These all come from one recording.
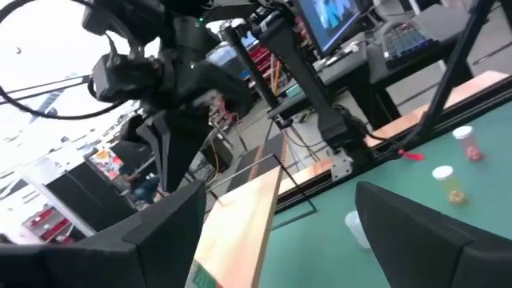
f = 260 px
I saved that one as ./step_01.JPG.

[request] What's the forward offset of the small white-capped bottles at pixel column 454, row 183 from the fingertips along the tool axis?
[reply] ~24.7 cm
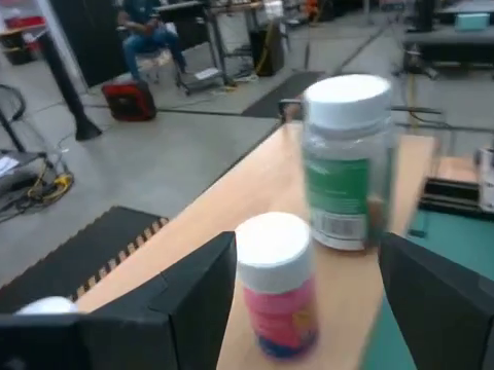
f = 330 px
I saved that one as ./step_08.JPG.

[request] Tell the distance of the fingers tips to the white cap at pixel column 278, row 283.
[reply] ~4.1 cm
